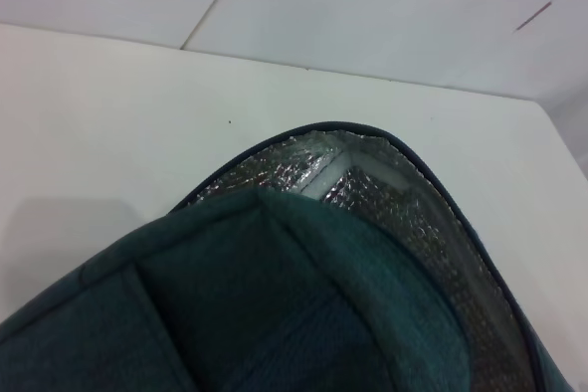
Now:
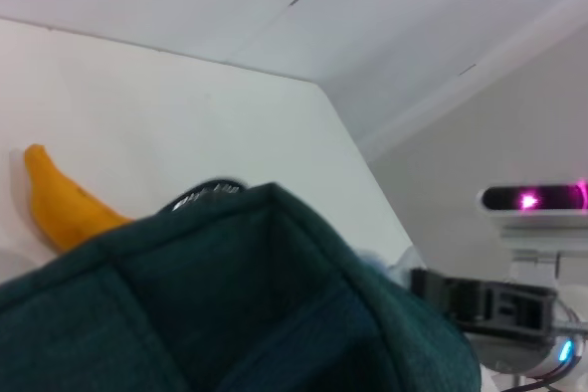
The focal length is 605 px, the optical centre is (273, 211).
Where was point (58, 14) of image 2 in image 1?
[313, 56]
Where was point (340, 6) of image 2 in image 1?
[569, 27]
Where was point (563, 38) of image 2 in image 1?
out of view
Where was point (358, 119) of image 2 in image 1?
[581, 136]
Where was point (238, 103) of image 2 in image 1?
[459, 124]
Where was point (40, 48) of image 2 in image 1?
[299, 85]
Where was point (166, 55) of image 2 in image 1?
[395, 83]
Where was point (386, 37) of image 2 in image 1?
out of view
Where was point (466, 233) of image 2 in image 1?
out of view
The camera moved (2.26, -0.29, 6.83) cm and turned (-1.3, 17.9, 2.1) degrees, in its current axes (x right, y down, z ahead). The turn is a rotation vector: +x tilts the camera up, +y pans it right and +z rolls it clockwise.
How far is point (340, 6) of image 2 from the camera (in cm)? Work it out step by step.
In image 1: (569, 27)
Lens distortion: small
With the camera's turn undone = (569, 27) rotated by (1.3, -17.9, -2.1) degrees = (355, 23)
Shift in y = 23 - 6 = 17 px
Pixels from centre = 23 - 211 = -188 px
Depth = (focal length · move down - pixels from centre · move ahead) / shift = (605 · (-0.29) - (-188) · 6.83) / 17 = (-175.45 - (-1284.04)) / 17 = 1108.59 / 17 = 65.2 cm
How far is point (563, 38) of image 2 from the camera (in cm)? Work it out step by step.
In image 1: out of view, so can't triangulate
Depth by eye ≈ 122.1 cm
